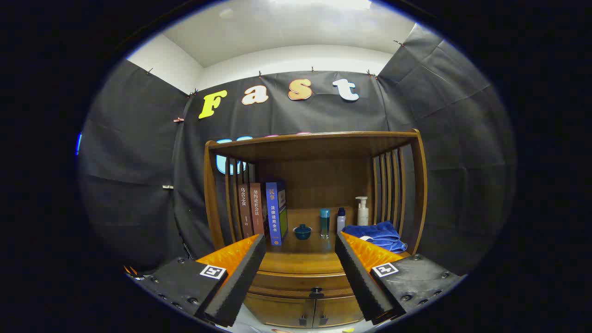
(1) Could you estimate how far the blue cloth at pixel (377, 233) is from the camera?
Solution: ~381 millimetres
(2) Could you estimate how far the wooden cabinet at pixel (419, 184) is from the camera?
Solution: ~307 millimetres
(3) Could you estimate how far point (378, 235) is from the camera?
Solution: ~371 millimetres
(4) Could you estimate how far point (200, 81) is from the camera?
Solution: ~1194 millimetres
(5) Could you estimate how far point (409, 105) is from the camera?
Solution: ~817 millimetres
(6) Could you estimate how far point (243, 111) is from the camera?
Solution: ~1062 millimetres
